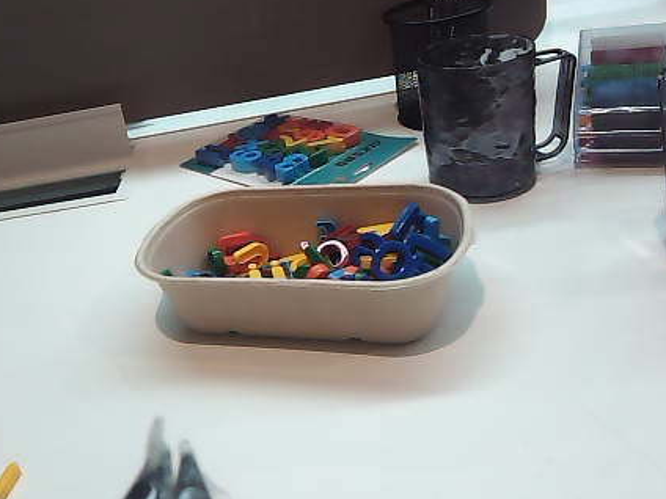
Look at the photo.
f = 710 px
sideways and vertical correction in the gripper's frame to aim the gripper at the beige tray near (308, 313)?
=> 4.0 centimetres right / 16.6 centimetres down.
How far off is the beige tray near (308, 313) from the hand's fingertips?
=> 27.7 centimetres.
